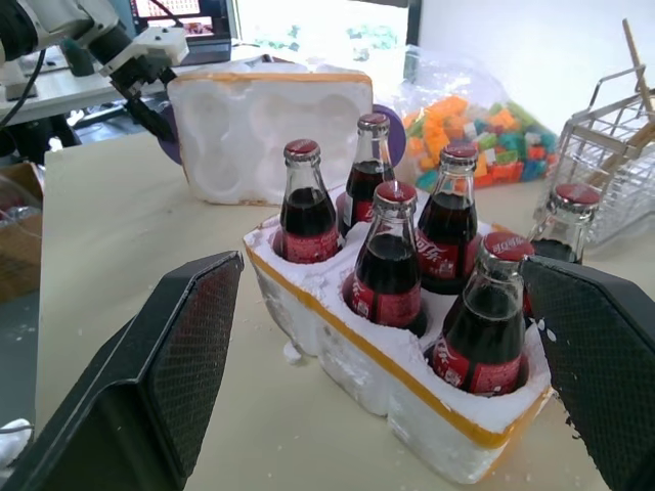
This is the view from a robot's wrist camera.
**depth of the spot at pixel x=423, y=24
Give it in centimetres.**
Roughly 106.5 cm.

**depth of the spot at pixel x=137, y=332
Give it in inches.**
About 2.5 in.

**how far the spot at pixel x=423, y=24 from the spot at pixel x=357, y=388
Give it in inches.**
approx 41.6 in

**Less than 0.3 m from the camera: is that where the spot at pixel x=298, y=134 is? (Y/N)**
N

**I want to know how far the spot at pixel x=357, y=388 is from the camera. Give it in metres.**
0.311 m or so.

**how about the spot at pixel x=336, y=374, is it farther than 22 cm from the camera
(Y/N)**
Y

